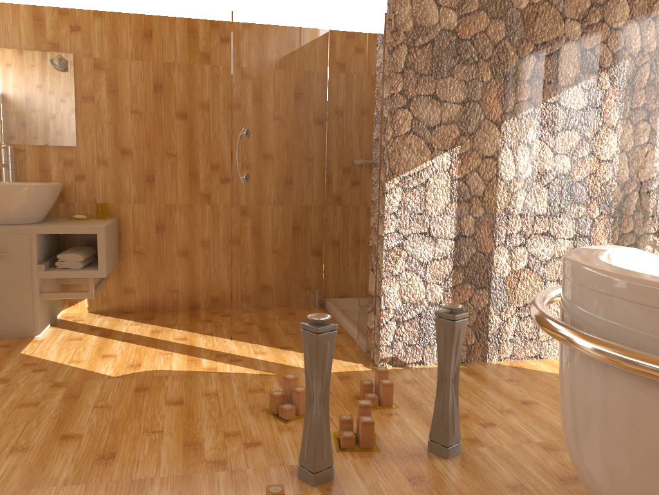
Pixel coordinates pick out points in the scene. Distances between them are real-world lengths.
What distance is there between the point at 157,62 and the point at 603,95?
241 centimetres

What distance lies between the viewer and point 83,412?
2.05 meters

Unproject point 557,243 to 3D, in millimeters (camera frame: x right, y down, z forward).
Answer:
(1071, -20, 2679)

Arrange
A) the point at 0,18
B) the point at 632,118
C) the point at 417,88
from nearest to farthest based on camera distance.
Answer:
the point at 417,88 < the point at 632,118 < the point at 0,18

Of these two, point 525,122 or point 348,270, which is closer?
point 525,122

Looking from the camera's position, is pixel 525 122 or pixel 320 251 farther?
pixel 320 251

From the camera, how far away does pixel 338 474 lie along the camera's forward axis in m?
1.67

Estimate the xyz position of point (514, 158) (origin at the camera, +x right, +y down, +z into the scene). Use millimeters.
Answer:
(834, -399, 2571)

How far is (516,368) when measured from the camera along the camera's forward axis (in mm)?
2627

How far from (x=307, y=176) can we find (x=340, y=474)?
6.77 ft

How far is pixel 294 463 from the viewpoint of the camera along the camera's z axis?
5.68ft

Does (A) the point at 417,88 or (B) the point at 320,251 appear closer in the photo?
(A) the point at 417,88

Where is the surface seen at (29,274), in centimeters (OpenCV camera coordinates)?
(-151, 13, 288)

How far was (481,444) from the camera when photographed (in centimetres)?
188

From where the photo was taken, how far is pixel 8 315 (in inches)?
113

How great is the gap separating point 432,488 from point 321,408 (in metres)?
0.39

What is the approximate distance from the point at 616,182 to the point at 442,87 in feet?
3.24

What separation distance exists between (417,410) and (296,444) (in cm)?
52

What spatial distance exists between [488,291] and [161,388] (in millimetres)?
1494

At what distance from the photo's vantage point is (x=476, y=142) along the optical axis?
8.27 ft

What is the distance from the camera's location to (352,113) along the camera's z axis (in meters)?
3.64

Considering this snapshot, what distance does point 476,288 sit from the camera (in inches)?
103

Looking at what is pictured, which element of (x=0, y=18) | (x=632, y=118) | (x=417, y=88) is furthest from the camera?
(x=0, y=18)
